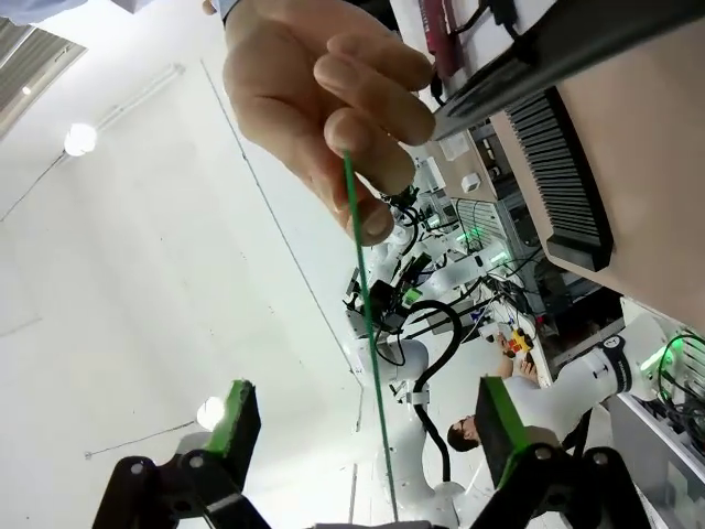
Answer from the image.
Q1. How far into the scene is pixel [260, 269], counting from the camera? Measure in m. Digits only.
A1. 5.21

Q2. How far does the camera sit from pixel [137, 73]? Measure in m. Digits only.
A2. 4.36

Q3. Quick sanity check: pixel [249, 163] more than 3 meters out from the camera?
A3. Yes

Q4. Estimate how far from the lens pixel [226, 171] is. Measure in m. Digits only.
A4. 4.93

